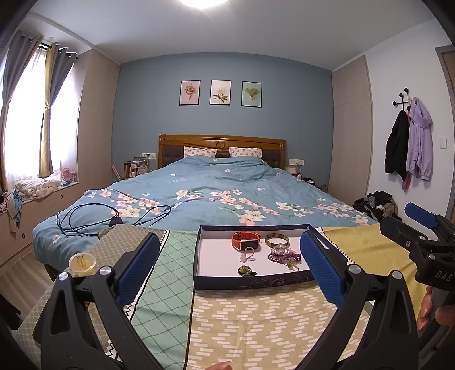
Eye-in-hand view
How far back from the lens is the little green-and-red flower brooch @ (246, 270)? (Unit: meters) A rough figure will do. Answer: Somewhere near 0.29m.
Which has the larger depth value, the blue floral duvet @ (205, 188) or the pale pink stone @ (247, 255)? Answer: It's the blue floral duvet.
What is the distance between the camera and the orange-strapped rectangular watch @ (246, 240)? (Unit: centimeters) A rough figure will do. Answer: It's about 37cm away.
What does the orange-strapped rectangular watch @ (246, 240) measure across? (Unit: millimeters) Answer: About 63mm across.
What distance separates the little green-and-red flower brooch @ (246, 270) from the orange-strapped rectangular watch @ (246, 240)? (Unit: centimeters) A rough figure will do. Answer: Somewhere around 8cm.
